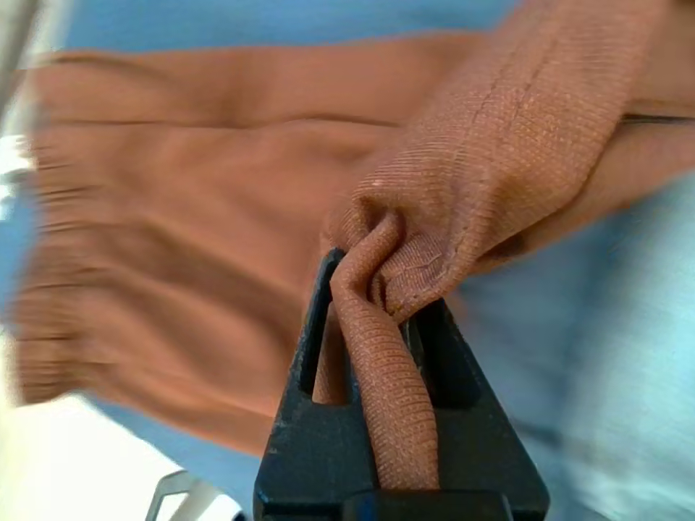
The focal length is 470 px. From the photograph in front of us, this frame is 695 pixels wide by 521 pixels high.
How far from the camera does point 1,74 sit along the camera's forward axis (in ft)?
3.481

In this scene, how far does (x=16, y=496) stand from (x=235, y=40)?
1.481 metres

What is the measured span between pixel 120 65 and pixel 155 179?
7.6 cm

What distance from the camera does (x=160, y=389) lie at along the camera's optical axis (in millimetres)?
277

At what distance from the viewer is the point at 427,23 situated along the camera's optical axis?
27.0cm

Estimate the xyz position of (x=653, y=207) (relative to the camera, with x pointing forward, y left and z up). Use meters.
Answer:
(0.231, -0.149, 0.026)

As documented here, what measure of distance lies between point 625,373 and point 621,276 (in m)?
0.049

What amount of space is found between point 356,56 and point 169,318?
181 millimetres

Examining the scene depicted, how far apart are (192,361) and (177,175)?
0.109 metres

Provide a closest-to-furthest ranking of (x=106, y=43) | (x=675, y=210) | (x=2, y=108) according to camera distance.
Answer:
(x=675, y=210) → (x=106, y=43) → (x=2, y=108)

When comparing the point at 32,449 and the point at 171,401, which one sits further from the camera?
the point at 32,449

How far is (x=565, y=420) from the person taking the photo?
25.4cm

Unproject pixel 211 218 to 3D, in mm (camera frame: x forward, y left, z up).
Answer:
(264, 78, 24)

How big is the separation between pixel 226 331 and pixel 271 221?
67mm

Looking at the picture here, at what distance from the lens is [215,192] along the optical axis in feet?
0.863

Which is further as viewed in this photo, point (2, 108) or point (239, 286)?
point (2, 108)

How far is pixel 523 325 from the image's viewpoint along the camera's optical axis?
0.857 feet

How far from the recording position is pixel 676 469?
0.736 ft

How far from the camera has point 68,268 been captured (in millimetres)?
291

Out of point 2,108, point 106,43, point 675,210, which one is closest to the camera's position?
point 675,210

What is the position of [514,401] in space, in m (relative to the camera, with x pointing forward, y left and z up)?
(0.261, -0.092, -0.079)

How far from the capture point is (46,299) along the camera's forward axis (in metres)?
0.293
